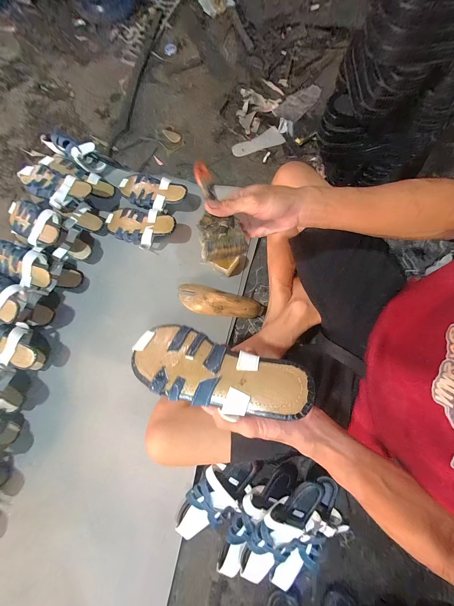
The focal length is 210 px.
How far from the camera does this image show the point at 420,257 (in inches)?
24.58

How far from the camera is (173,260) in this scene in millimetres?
656

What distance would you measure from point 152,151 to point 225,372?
0.810m

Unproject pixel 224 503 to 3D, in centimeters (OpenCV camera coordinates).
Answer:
(-0.5, 46.1, 49.3)

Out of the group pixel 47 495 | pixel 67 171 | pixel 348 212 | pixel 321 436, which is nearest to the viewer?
pixel 321 436

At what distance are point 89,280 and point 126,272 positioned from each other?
0.115 m

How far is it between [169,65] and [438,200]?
3.558 feet

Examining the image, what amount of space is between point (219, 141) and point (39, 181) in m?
0.564

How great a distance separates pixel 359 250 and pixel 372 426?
0.329 metres

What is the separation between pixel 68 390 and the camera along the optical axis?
57.6 cm

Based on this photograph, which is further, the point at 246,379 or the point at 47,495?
the point at 47,495

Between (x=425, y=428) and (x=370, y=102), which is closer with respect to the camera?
(x=425, y=428)

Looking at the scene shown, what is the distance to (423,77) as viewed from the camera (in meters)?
0.369

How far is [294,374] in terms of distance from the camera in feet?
0.776

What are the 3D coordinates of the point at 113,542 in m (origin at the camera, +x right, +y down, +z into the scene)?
(-0.275, 0.577, 0.517)

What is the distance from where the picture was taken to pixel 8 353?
518 mm

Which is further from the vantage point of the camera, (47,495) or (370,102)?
(47,495)

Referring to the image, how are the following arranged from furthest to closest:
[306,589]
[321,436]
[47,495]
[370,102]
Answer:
[47,495] → [306,589] → [370,102] → [321,436]

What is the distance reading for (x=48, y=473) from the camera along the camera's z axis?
1.794ft

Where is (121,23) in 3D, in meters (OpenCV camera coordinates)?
(-0.439, -1.165, 0.894)

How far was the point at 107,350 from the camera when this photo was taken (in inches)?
23.32

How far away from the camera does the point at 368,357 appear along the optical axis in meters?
0.349

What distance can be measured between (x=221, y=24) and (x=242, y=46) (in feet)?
0.389
